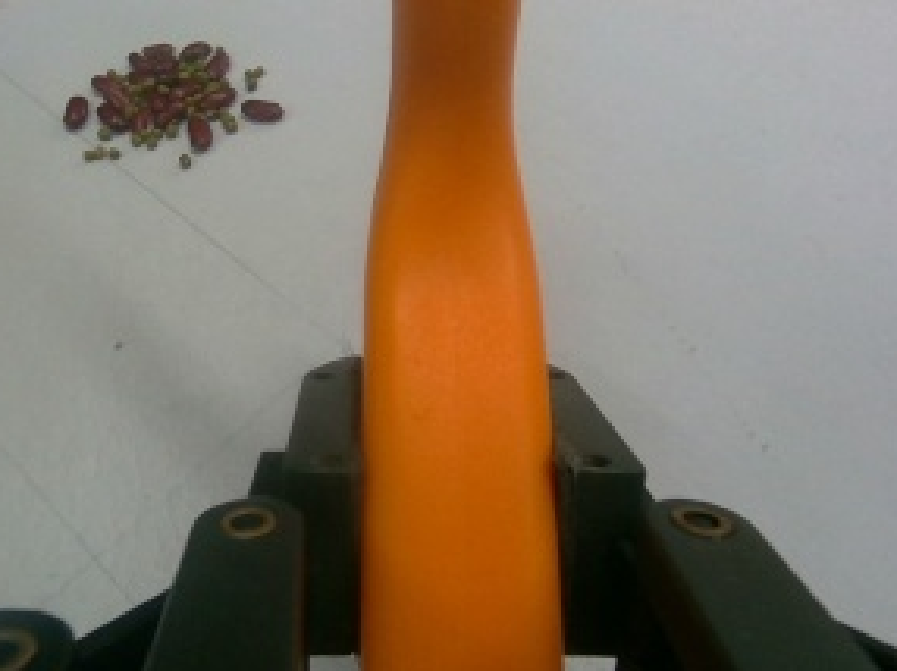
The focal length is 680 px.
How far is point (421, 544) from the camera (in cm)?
7.6
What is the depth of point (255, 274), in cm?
22.6
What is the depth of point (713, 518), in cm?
7.2
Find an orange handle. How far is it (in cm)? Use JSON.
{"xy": [462, 609], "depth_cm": 7.3}
